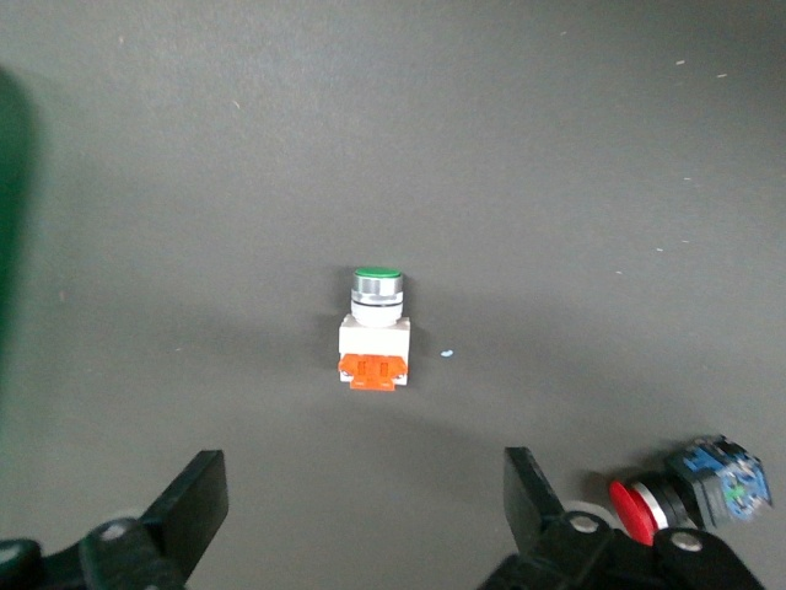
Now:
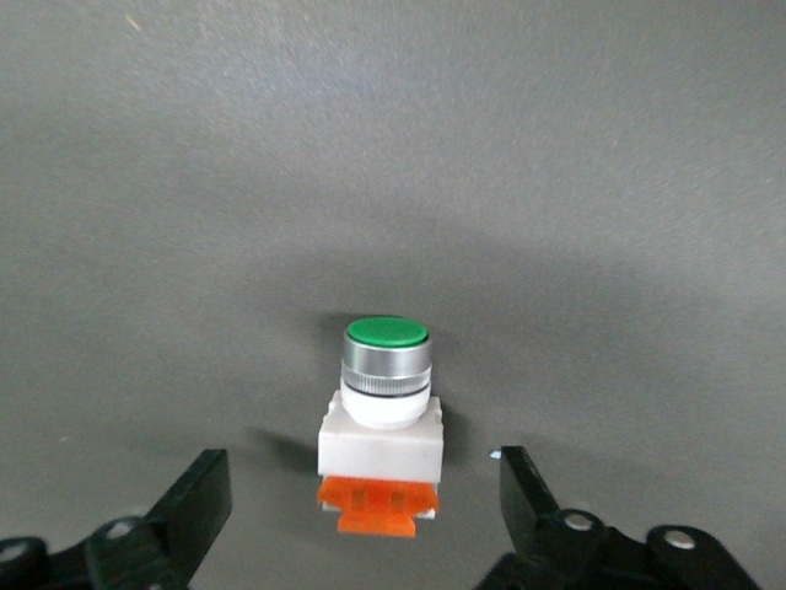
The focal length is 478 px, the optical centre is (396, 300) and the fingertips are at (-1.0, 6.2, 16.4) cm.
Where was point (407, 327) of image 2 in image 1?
[389, 270]
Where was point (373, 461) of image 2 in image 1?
[369, 343]
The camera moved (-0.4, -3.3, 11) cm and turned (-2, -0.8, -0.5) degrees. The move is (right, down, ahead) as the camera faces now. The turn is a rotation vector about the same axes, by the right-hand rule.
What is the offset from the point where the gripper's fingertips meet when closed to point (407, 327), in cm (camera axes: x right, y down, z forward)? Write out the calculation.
Match in image 1: (389, 270)
Lens distortion: small
With the camera's turn undone = (389, 270) rotated by (2, 0.8, 0.5) degrees = (396, 253)
Parallax in y = 253 − 327 = -74 px
Pixels from centre = 253 − 300 = -47 px
Depth = (focal length × move down − pixels from centre × move ahead) / parallax = (478 × (-3.3) − (-47) × 11) / (-74) = (-1577.4 − (-517)) / (-74) = -1060.4 / (-74) = 14.3 cm
Right of the camera = (x − centre x) × depth / focal length = (407 − 396) × 14.3 / 478 = 0.3 cm
Down from the camera = (y − centre y) × depth / focal length = (327 − 300) × 14.3 / 478 = 0.8 cm
Offset = (right, down, depth) − fingertips = (0.3, 0.8, 14.3) − (-1.0, 6.2, 16.4) = (1.3, -5.4, -2.1) cm
Would the fingertips close on that exact spot? no
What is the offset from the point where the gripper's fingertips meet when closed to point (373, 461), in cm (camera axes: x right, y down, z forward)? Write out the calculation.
Match in image 1: (369, 343)
Lens distortion: small
With the camera's turn undone = (369, 343) rotated by (2, 0.8, 0.5) degrees = (375, 326)
Parallax in y = 326 − 461 = -135 px
Pixels from centre = 326 − 300 = 26 px
Depth = (focal length × move down − pixels from centre × move ahead) / parallax = (478 × (-3.3) − 26 × 11) / (-135) = (-1577.4 − 286) / (-135) = -1863.4 / (-135) = 13.8 cm
Right of the camera = (x − centre x) × depth / focal length = (373 − 396) × 13.8 / 478 = -0.7 cm
Down from the camera = (y − centre y) × depth / focal length = (461 − 300) × 13.8 / 478 = 4.6 cm
Offset = (right, down, depth) − fingertips = (-0.7, 4.6, 13.8) − (-1.0, 6.2, 16.4) = (0.3, -1.6, -2.6) cm
Would the fingertips close on that exact spot? maybe
